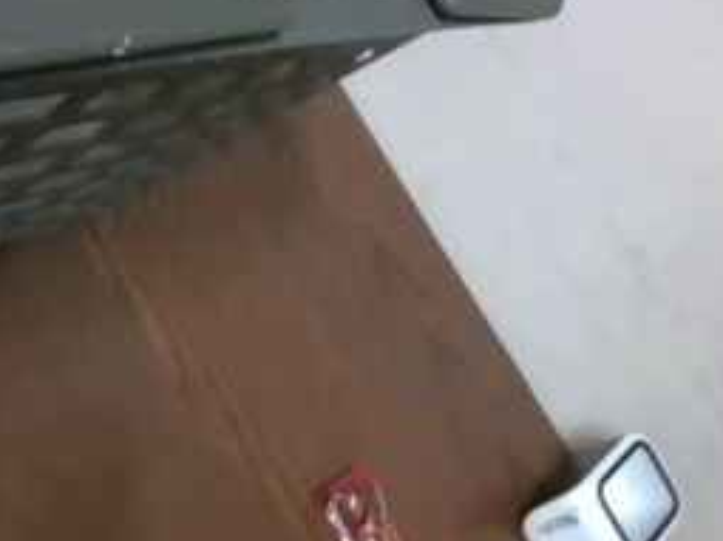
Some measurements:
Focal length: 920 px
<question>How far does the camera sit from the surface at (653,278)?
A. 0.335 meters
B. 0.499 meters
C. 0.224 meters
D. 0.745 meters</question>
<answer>D</answer>
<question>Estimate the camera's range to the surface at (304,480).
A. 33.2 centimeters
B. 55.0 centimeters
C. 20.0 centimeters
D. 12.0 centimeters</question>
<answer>B</answer>
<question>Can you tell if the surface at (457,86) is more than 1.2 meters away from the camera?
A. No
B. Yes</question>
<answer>A</answer>
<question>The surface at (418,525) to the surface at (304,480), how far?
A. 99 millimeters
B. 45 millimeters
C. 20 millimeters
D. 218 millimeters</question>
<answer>A</answer>
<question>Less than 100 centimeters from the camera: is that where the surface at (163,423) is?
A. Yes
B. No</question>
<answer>A</answer>
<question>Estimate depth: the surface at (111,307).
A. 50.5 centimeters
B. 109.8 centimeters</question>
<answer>A</answer>
